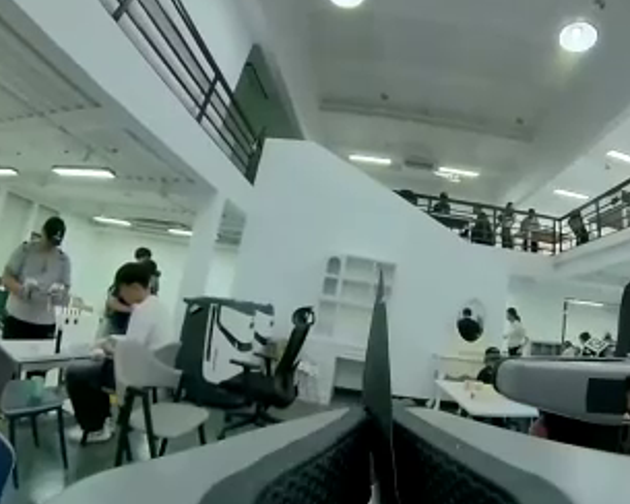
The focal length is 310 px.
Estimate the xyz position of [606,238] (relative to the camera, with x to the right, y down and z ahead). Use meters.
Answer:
(4.845, -0.256, 3.861)

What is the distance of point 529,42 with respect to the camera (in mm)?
4001

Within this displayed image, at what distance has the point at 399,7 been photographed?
4276 millimetres

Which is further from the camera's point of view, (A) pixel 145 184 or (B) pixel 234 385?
(A) pixel 145 184

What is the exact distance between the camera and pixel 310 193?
4.877 meters

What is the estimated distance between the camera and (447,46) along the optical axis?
188.25 inches

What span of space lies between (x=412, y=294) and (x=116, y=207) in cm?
704.8

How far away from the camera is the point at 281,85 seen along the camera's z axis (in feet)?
18.624

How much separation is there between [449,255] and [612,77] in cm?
458.4

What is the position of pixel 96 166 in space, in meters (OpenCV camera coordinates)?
(-3.259, -1.245, 4.228)

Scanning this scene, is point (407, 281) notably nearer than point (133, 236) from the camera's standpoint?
Yes

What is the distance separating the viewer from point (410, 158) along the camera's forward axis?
29.727ft

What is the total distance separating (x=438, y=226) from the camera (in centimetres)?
453.0

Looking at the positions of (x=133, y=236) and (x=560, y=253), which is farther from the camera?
(x=133, y=236)

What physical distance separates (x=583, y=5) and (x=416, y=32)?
9.278 feet

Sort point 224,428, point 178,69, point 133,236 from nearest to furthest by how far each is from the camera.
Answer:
point 224,428
point 178,69
point 133,236

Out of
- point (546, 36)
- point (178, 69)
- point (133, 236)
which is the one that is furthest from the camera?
point (133, 236)

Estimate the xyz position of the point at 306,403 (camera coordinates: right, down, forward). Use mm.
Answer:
(-150, 1927, 3764)

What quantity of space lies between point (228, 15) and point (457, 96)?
4.856 metres

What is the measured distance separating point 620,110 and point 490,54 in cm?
262.3

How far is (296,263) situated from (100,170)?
2.983m

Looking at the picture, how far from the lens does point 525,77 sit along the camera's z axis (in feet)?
15.706

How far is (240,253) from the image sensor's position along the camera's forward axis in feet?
15.714
